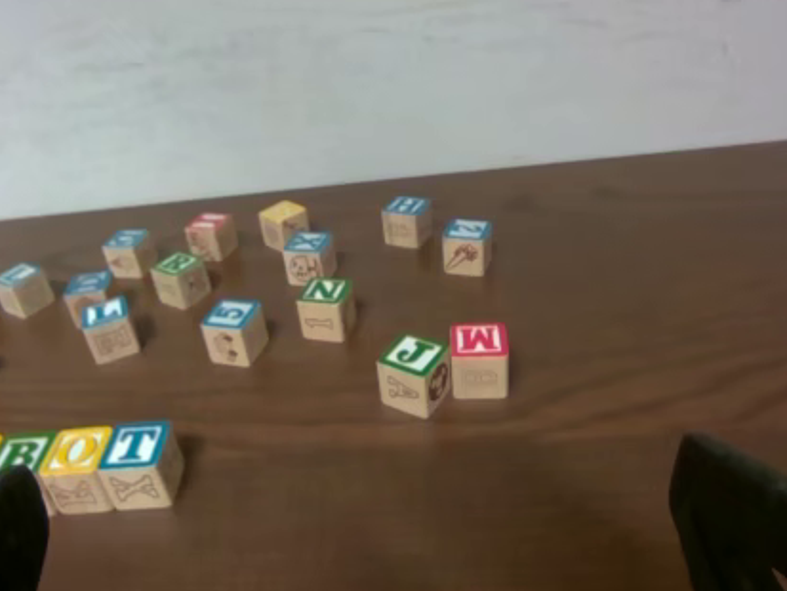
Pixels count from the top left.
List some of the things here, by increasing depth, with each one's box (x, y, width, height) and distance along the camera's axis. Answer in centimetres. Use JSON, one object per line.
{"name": "wooden letter block", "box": [97, 421, 88, 90], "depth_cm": 29.2}
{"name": "wooden letter block", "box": [377, 336, 73, 82], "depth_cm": 32.4}
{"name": "wooden letter block", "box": [452, 324, 57, 74], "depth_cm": 32.9}
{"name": "wooden letter block", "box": [202, 299, 67, 67], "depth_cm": 38.0}
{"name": "wooden letter block", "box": [297, 278, 59, 65], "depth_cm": 39.0}
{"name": "wooden letter block", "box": [82, 297, 57, 67], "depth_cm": 40.6}
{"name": "wooden letter block", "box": [442, 219, 50, 57], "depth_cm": 43.7}
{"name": "wooden letter block", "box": [284, 233, 53, 53], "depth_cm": 45.1}
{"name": "wooden letter block", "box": [152, 252, 60, 59], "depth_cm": 45.3}
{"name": "wooden letter block", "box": [381, 196, 52, 52], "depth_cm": 48.3}
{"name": "wooden letter block", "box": [103, 229, 55, 49], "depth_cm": 50.0}
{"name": "wooden letter block", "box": [259, 200, 50, 50], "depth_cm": 50.3}

